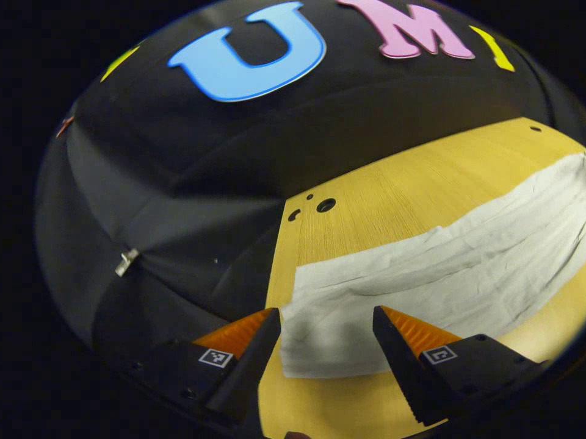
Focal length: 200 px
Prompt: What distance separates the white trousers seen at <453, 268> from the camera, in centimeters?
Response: 17.1 centimeters

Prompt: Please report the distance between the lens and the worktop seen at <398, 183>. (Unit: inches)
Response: 16.0 inches

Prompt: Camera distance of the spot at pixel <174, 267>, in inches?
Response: 20.9 inches

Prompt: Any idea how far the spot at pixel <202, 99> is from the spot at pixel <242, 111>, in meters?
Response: 0.119 meters

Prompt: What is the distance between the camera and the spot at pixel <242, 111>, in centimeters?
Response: 39.0 centimeters

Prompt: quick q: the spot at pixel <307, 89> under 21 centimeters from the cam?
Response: no

